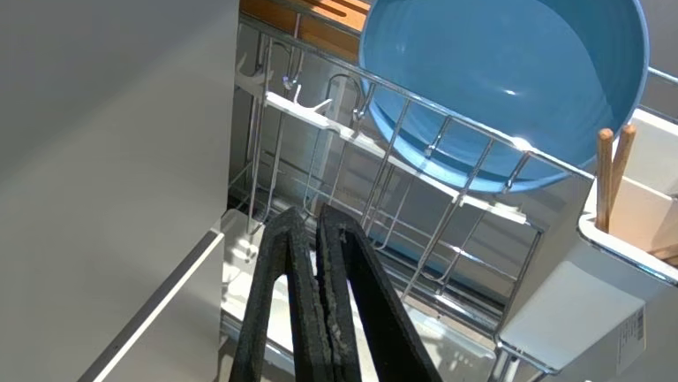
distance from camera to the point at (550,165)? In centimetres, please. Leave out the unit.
48.8
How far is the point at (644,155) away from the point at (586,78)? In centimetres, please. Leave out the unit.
7.1
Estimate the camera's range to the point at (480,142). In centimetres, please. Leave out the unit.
51.3
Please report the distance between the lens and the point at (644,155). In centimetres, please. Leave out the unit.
45.7
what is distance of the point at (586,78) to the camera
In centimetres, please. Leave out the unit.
47.5
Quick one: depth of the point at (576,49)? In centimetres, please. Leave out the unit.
47.4
